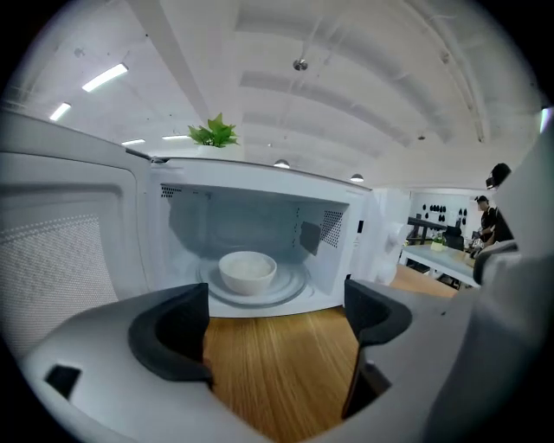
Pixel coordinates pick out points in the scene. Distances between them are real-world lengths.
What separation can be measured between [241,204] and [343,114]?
13.381 ft

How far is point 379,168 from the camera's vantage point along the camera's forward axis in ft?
14.384

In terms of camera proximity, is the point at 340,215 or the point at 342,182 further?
the point at 340,215

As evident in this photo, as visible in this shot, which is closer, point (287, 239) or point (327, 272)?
point (327, 272)

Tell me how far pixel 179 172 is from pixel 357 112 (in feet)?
14.002

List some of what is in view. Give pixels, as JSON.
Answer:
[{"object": "round glass turntable", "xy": [294, 290]}, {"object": "white bowl", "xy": [248, 271]}]

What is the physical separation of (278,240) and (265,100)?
148.06 inches

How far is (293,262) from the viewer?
13.95 inches

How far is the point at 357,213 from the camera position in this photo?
20.3 centimetres

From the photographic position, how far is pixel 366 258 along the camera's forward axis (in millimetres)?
201

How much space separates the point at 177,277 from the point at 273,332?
0.639 ft

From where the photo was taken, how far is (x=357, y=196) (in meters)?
0.197

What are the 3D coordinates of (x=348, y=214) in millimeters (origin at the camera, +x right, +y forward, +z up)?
(118, 203, 13)

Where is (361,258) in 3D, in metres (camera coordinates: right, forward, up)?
(0.152, 0.210, -0.066)

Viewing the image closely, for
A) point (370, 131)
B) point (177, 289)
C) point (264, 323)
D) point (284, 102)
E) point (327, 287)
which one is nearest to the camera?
point (177, 289)

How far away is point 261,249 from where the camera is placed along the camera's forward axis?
1.370 feet

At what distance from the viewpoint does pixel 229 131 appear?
20.9cm

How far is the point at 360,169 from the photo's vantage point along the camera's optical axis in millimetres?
4700
